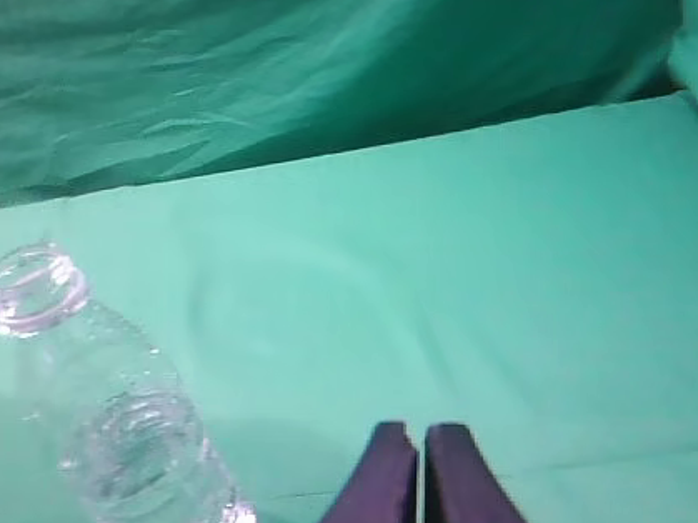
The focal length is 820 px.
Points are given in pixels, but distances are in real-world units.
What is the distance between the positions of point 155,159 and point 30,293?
456 millimetres

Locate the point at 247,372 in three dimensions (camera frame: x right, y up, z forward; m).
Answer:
(-0.059, -0.064, 0.486)

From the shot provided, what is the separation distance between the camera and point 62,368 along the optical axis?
0.969ft

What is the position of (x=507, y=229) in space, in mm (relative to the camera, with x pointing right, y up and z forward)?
(103, 21, 527)

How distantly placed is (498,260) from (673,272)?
105 mm

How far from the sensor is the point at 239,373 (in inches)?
19.16

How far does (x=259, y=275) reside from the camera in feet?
1.844

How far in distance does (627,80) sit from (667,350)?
0.309 metres

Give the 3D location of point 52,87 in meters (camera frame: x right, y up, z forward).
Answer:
(-0.244, 0.145, 0.702)

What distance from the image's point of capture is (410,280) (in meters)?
0.512

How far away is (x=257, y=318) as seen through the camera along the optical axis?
20.62 inches

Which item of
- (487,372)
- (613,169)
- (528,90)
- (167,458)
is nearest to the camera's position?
(167,458)

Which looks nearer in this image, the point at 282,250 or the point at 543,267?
the point at 543,267

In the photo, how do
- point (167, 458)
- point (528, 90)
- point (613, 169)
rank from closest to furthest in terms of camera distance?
point (167, 458) → point (613, 169) → point (528, 90)

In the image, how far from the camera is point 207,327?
53.2 centimetres

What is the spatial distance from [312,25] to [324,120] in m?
0.078

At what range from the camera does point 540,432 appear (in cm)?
39.2

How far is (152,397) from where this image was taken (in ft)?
1.029

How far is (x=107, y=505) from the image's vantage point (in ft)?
1.037

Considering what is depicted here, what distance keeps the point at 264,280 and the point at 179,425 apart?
23.6 centimetres

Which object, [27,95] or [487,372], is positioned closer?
[487,372]

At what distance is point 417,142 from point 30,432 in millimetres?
342

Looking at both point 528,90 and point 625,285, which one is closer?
point 625,285
